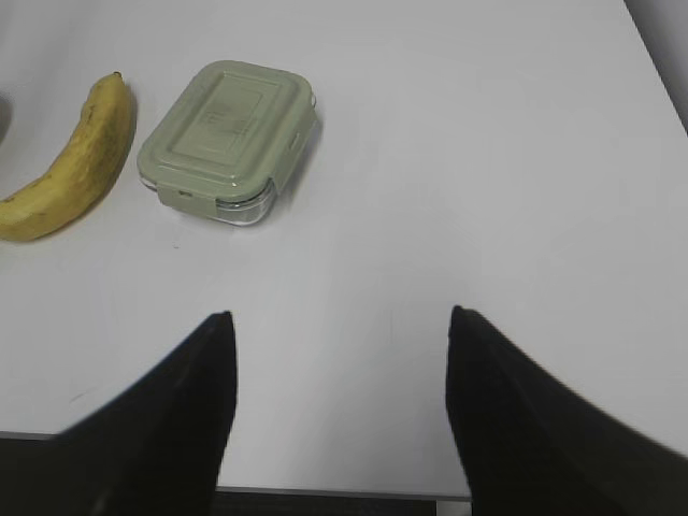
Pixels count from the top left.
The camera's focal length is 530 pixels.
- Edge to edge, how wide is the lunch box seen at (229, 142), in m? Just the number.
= 0.111
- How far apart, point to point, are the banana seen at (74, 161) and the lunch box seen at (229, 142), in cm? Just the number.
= 12.5
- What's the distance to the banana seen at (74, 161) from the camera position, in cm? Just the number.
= 41.0
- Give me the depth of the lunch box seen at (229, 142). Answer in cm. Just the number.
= 39.2
